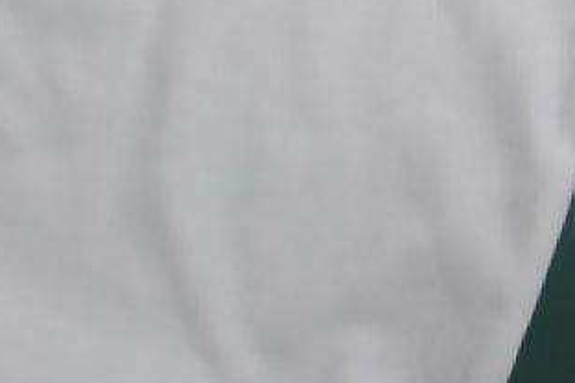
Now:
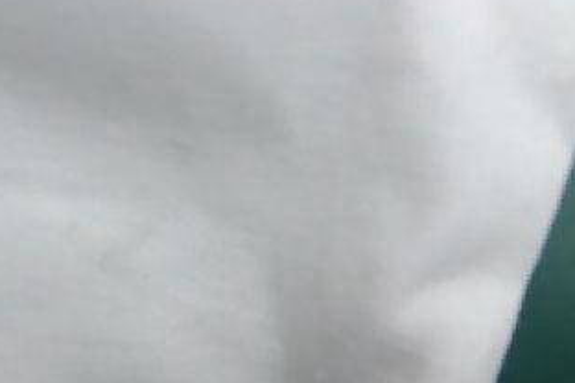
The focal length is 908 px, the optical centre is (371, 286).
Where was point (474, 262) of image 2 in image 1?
out of view
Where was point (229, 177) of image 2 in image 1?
out of view
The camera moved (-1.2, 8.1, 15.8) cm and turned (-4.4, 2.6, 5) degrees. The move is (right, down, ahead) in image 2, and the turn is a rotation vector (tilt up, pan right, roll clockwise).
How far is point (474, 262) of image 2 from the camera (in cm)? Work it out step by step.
Match in image 1: out of view, so can't triangulate
Depth by eye ≈ 10.7 cm
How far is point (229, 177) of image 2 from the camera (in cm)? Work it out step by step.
Match in image 1: out of view, so can't triangulate
Depth by eye ≈ 10.8 cm
